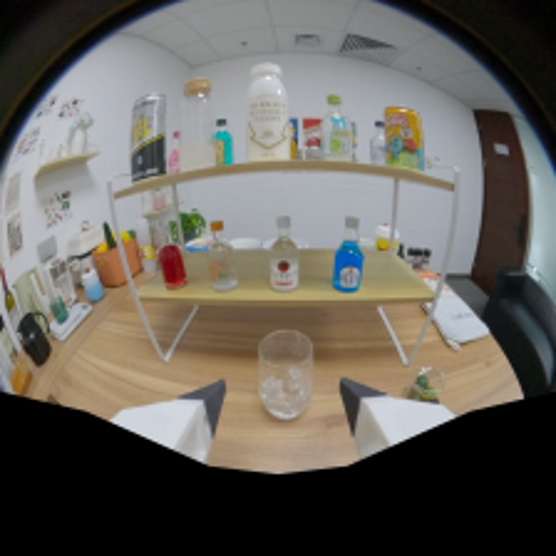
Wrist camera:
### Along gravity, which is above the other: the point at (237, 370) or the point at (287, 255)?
The point at (287, 255).

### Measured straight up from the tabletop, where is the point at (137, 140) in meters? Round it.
About 0.39m.

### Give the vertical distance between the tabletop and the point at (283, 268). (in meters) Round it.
About 0.20m.

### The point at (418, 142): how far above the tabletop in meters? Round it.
About 0.37m.

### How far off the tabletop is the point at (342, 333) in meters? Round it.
About 0.00m.

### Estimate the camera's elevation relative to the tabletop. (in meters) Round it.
About 0.31m.

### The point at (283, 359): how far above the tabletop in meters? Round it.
About 0.08m.

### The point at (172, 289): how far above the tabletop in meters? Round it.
About 0.16m.

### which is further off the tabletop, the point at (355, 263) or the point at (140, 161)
The point at (140, 161).

